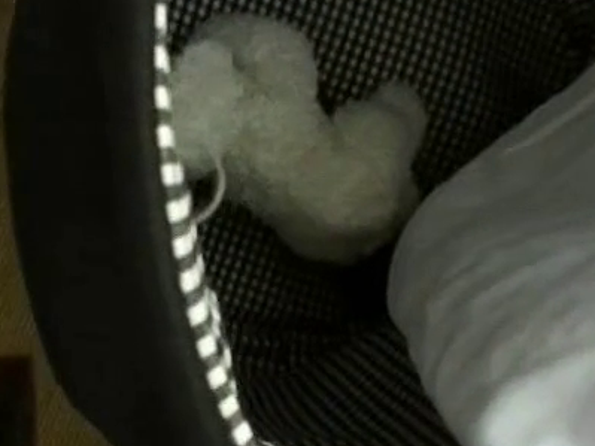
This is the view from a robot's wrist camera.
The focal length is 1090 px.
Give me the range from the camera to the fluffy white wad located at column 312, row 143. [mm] 608 millimetres.
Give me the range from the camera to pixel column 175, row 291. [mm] 200 millimetres.
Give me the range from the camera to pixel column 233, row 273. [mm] 626 millimetres.
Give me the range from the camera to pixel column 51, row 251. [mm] 222 millimetres.
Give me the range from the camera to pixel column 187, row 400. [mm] 204 millimetres.
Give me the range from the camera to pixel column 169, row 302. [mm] 199 millimetres.
